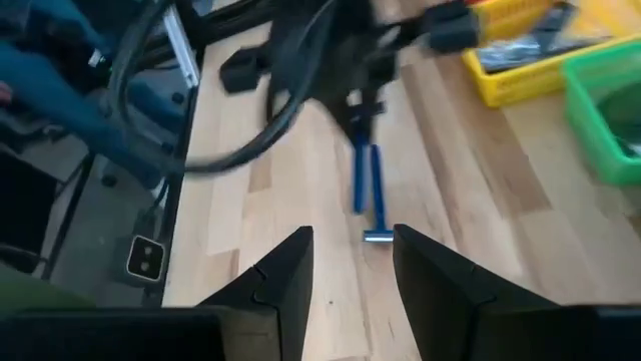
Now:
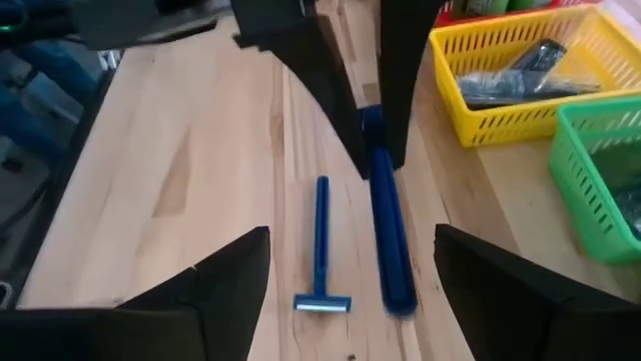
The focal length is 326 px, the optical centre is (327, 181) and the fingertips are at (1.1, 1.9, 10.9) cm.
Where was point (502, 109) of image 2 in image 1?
[516, 70]
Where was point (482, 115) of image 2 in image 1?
[499, 78]
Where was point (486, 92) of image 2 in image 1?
[503, 58]
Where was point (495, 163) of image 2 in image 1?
[517, 117]
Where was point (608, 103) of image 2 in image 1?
[609, 51]
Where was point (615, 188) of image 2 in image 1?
[620, 122]
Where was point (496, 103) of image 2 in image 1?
[512, 66]
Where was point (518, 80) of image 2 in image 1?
[532, 43]
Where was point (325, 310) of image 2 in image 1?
[385, 240]
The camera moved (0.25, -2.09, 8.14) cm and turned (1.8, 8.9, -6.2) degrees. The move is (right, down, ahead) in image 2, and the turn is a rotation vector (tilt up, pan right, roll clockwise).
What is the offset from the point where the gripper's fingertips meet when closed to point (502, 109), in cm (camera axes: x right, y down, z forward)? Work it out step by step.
Same point in image 1: (516, 70)
Lens distortion: small
Corrected for the turn = (516, 70) rotated by (-1.8, -8.9, 6.2) degrees = (461, 106)
Disparity in x = 461 - 502 = -41 px
Pixels from centre = 461 - 327 = 134 px
Depth = (focal length * move right - pixels from centre * move ahead) / disparity = (326 * 0.25 - 134 * 8.14) / (-41) = (81.5 - 1090.76) / (-41) = -1009.26 / (-41) = 24.6 cm
Right of the camera = (x - centre x) * depth / focal length = (502 - 327) * 24.6 / 326 = 13.2 cm
Down from the camera = (y - centre y) * depth / focal length = (109 - 181) * 24.6 / 326 = -5.4 cm
From the fingertips = (right, down, depth) - fingertips = (13.2, -5.4, 24.6) - (1.1, 1.9, 10.9) = (12.1, -7.3, 13.7) cm
Between the fingers? no
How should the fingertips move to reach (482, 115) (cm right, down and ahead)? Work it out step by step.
Same point in image 1: (499, 78)
Lens distortion: small
Corrected for the turn = (499, 78) rotated by (-1.8, -8.9, 6.2) degrees = (446, 111)
Disparity in x = 446 - 482 = -36 px
Pixels from centre = 446 - 327 = 119 px
Depth = (focal length * move right - pixels from centre * move ahead) / disparity = (326 * 0.25 - 119 * 8.14) / (-36) = (81.5 - 968.66) / (-36) = -887.16 / (-36) = 24.6 cm
Right of the camera = (x - centre x) * depth / focal length = (482 - 327) * 24.6 / 326 = 11.7 cm
Down from the camera = (y - centre y) * depth / focal length = (115 - 181) * 24.6 / 326 = -5.0 cm
From the fingertips = (right, down, depth) - fingertips = (11.7, -5.0, 24.6) - (1.1, 1.9, 10.9) = (10.6, -6.9, 13.7) cm
Between the fingers? no
